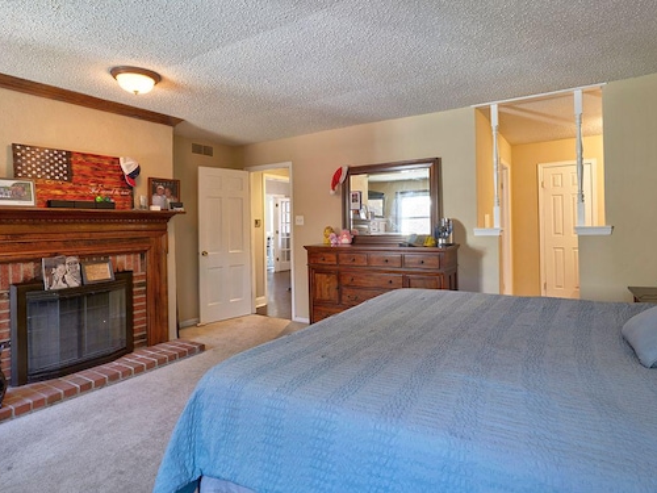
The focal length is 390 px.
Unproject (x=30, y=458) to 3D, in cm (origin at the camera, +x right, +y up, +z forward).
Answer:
(-157, -112, 211)

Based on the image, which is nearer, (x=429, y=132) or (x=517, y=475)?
(x=517, y=475)

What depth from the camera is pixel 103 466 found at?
79.3 inches

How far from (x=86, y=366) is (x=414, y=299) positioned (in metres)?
2.74

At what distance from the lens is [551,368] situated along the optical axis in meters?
1.22

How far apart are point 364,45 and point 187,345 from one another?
121 inches

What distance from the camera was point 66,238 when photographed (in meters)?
3.27

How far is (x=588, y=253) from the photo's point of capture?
11.1 ft

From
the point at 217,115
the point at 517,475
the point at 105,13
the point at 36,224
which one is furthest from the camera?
the point at 217,115

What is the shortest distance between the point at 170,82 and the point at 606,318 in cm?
332

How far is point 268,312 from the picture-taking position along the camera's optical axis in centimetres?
557

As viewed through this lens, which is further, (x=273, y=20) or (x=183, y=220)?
(x=183, y=220)

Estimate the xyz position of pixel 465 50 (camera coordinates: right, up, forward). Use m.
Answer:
(0.93, 1.32, 2.60)

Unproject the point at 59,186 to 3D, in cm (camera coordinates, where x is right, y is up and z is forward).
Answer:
(-223, 50, 330)

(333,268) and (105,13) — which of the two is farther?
(333,268)

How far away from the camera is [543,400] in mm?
1006

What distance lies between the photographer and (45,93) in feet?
10.6

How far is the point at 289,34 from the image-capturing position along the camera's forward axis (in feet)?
7.79

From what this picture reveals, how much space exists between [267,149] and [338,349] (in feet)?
13.9

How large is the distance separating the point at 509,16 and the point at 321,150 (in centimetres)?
285

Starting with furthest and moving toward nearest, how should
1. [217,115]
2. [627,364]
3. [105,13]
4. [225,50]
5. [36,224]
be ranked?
1. [217,115]
2. [36,224]
3. [225,50]
4. [105,13]
5. [627,364]

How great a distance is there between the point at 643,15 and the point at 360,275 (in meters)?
2.85

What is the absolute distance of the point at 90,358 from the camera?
331 cm
